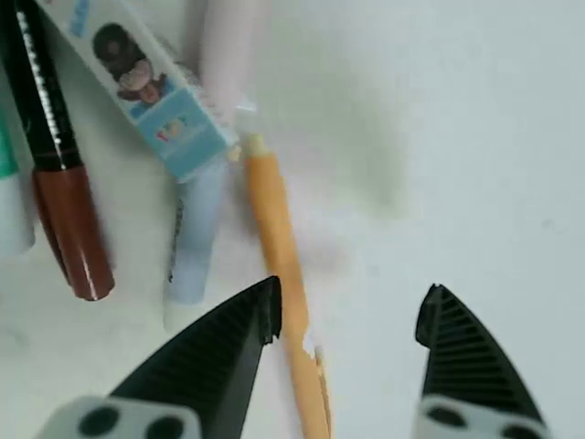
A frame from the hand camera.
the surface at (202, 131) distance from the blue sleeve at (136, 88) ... 2.3 centimeters
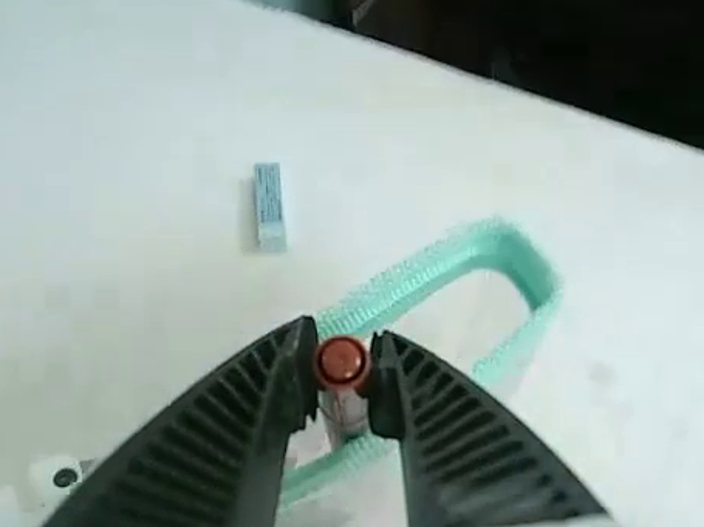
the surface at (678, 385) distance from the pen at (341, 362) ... 29.1 centimeters
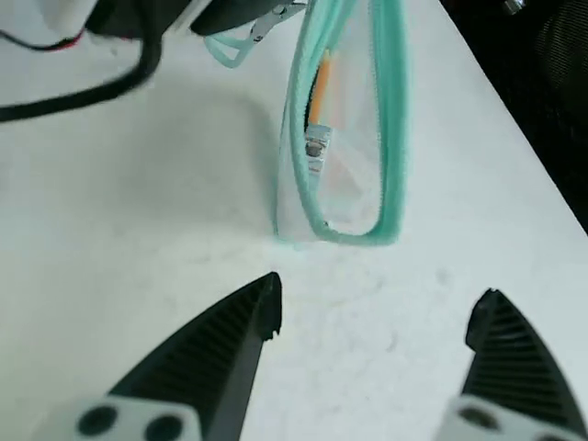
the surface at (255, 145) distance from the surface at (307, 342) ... 16.6 centimeters
